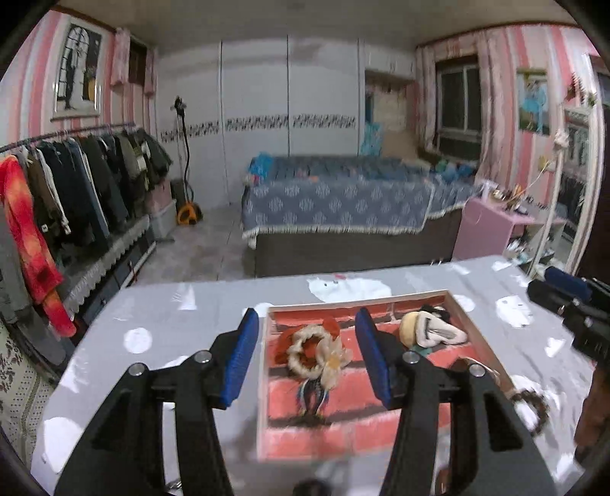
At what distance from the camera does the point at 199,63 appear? About 87.5 in from the camera.
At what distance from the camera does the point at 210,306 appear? About 15.6 in from the camera.
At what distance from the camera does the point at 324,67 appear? About 99.9 in from the camera.
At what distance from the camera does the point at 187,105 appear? About 98.6 in from the camera.
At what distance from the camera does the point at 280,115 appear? About 111.5 in from the camera.
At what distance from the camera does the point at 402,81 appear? About 109.7 in from the camera.
